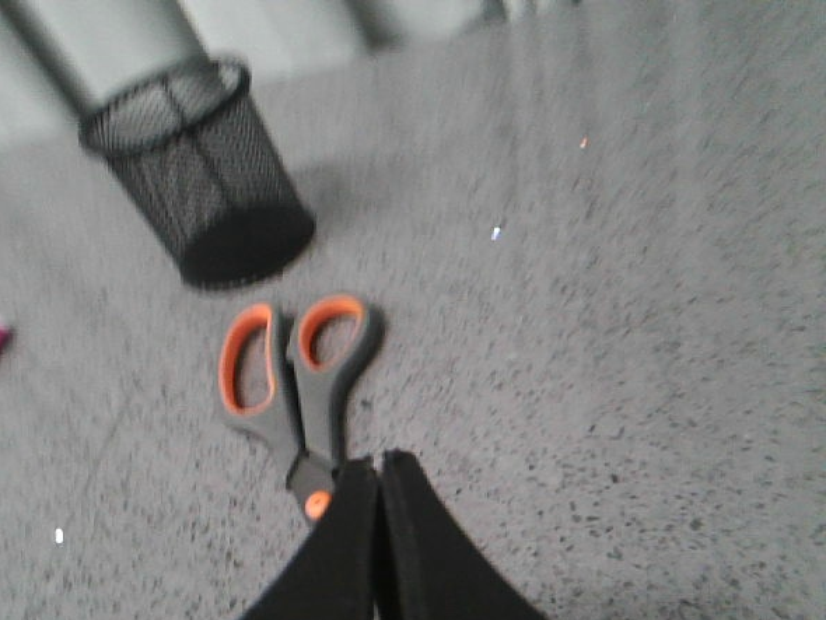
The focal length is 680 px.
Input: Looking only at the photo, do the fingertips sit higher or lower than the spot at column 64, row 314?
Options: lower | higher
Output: lower
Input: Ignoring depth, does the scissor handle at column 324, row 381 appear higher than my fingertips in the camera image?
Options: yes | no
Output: yes
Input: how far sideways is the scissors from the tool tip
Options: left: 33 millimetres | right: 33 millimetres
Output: left: 33 millimetres
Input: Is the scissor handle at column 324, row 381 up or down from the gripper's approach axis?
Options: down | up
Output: down
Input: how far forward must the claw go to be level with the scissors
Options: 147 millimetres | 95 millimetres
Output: 147 millimetres
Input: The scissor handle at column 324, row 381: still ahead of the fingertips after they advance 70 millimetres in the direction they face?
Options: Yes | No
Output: Yes
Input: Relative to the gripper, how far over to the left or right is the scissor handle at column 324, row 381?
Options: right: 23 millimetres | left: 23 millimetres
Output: left: 23 millimetres
